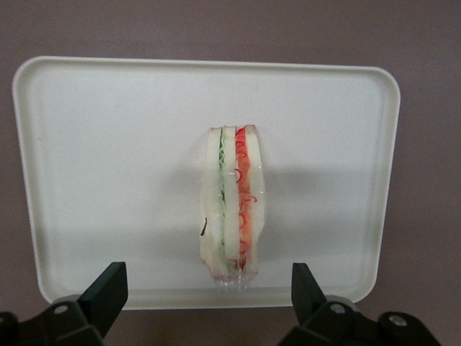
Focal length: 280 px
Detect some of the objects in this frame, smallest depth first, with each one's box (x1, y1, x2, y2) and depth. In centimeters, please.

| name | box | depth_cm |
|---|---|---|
| wrapped sandwich | [200, 125, 265, 290] | 23.8 |
| white tray | [13, 57, 400, 309] | 28.3 |

